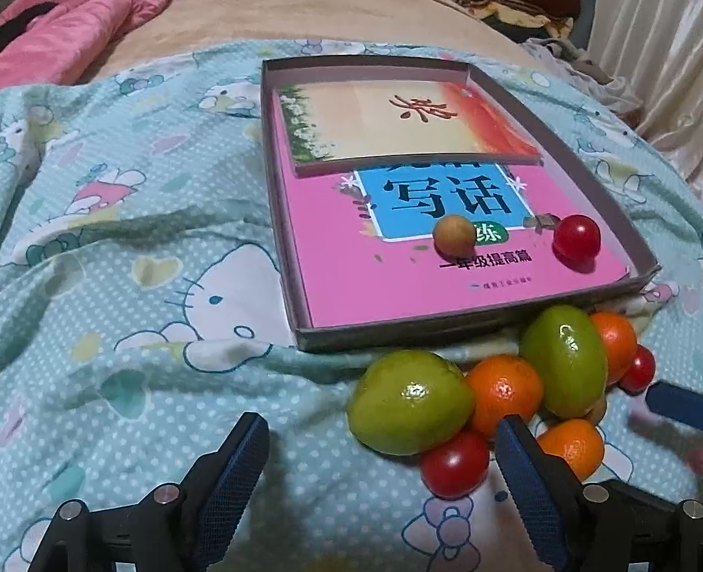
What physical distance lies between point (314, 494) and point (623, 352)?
0.168 meters

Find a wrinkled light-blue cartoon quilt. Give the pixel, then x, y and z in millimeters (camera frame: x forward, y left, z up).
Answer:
(125, 284), at (180, 128, 4)

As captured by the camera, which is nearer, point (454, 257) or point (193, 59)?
point (454, 257)

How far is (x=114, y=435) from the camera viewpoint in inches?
5.04

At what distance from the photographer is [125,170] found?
0.224 metres

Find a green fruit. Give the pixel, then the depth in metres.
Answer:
[411,409], 0.124 metres

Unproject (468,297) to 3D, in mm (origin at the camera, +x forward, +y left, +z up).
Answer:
(185, -61, -5)

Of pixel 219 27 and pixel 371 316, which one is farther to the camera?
pixel 219 27

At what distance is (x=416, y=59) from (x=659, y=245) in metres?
0.303

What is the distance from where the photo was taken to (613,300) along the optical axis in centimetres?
18.1

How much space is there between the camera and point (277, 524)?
113mm

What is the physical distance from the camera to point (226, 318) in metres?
0.172

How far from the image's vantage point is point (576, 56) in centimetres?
112.8

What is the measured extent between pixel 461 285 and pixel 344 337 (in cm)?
8.0

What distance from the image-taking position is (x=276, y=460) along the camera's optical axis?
0.123 m

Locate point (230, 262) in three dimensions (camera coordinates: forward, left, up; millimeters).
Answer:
(191, 65, 14)

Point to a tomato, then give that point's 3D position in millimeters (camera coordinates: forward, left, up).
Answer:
(455, 462), at (129, -41, -70)

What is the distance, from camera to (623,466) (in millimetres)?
141

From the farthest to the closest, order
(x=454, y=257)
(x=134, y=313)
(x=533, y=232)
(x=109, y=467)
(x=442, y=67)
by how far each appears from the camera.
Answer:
(x=442, y=67) > (x=533, y=232) > (x=454, y=257) > (x=134, y=313) > (x=109, y=467)

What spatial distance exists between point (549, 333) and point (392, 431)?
0.280 feet
